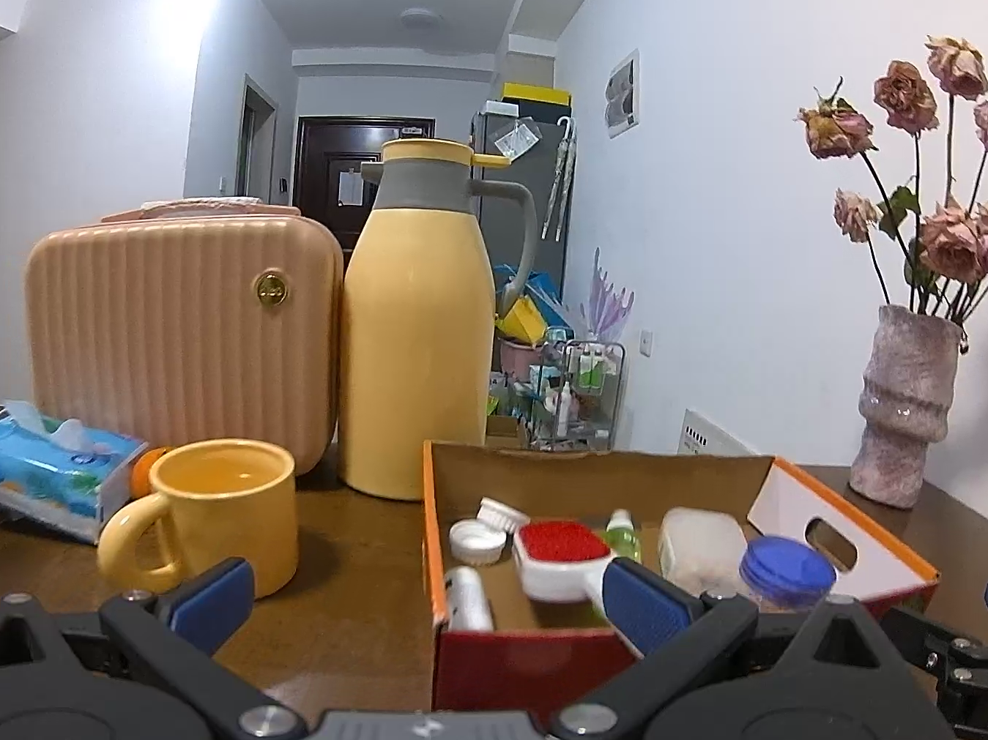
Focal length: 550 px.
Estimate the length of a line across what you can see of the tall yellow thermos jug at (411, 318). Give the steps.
True span ~ 13.4 cm
Edge pixels: (342, 308), (493, 330)
Span in the image = sqrt((493 - 342)**2 + (330 - 308)**2) = 153 px
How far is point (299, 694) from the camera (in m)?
0.25
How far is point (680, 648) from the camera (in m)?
0.08
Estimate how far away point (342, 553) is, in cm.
39.2
